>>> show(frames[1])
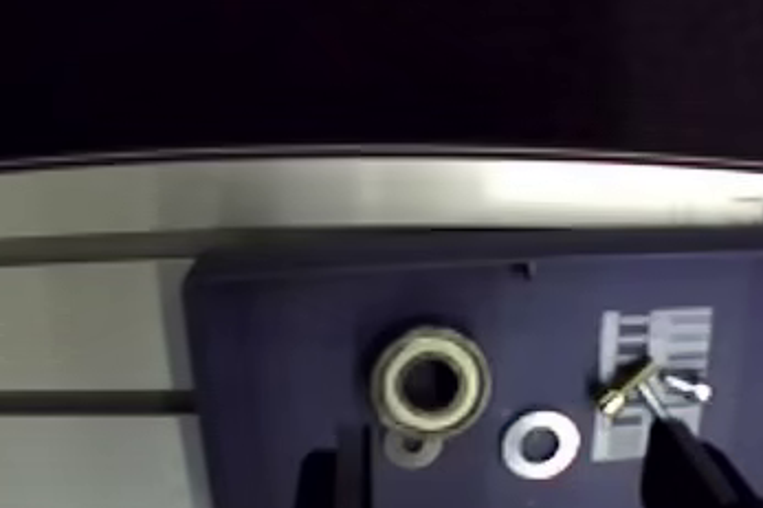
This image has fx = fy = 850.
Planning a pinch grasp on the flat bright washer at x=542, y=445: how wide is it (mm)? 24 mm wide.
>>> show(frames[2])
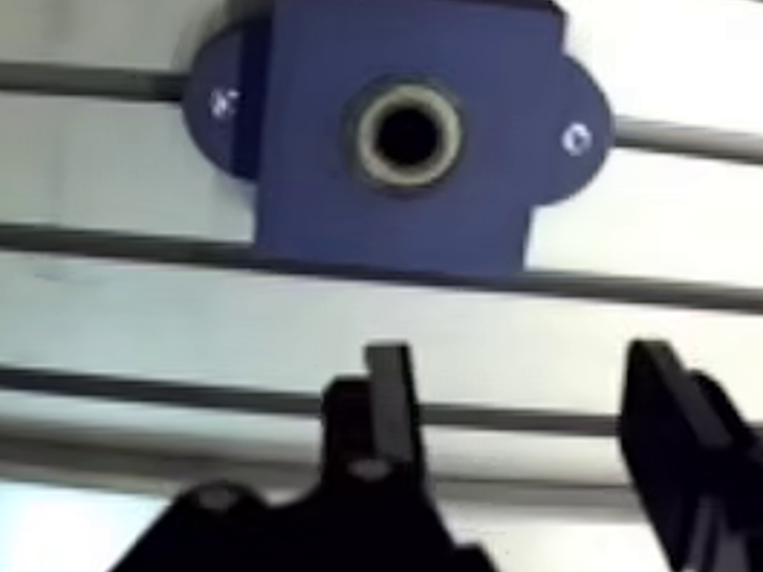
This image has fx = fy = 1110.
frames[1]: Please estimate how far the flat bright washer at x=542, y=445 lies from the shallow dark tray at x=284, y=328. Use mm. That's roughly 87 mm.
